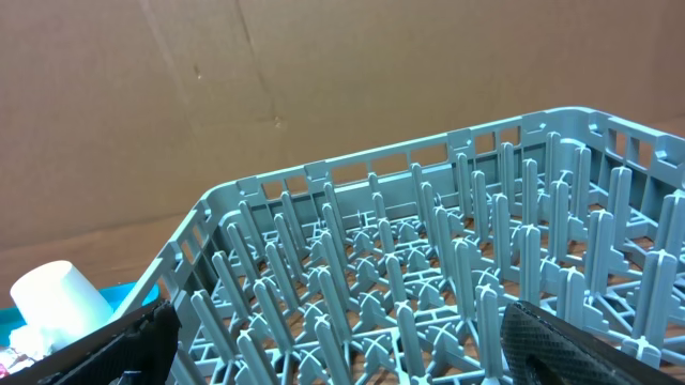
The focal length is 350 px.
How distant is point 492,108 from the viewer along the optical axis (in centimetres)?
56.6

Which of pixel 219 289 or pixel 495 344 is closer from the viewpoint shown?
pixel 495 344

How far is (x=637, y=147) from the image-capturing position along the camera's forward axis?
0.340 metres

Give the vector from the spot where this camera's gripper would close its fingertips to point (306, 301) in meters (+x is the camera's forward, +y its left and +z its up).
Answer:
(0.285, 0.036, -0.086)

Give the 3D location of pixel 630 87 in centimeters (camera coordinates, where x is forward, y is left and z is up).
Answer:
(54.3, -46.0, 16.4)

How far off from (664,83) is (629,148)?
31.2 centimetres

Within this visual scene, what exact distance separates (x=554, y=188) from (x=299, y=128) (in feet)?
1.301

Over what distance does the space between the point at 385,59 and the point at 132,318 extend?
0.531 metres

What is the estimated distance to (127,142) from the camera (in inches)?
24.38

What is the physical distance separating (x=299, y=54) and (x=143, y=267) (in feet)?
1.336

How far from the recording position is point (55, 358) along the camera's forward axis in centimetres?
6.1

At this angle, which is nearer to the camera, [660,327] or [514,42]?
[660,327]

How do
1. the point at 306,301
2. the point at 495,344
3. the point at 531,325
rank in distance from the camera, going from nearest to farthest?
the point at 531,325 < the point at 495,344 < the point at 306,301

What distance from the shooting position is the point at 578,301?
0.799ft

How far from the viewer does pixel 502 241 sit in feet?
1.071

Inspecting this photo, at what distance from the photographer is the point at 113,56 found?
0.555 metres

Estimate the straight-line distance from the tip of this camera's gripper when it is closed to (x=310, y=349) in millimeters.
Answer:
243

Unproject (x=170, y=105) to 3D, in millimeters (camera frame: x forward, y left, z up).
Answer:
(586, 286, 145)

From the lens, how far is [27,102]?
0.596m

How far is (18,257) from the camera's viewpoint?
0.685 meters

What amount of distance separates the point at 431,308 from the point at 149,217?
0.589 metres

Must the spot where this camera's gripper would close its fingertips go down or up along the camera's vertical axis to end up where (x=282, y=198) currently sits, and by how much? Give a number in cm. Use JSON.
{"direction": "up", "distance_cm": 2.6}

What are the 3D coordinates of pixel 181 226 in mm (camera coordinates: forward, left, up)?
(374, 171, -38)

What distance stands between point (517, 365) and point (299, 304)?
0.304m

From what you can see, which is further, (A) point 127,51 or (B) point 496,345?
(A) point 127,51

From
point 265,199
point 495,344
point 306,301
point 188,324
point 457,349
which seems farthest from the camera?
point 265,199

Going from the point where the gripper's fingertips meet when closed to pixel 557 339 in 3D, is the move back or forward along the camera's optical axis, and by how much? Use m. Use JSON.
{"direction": "back", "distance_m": 0.023}
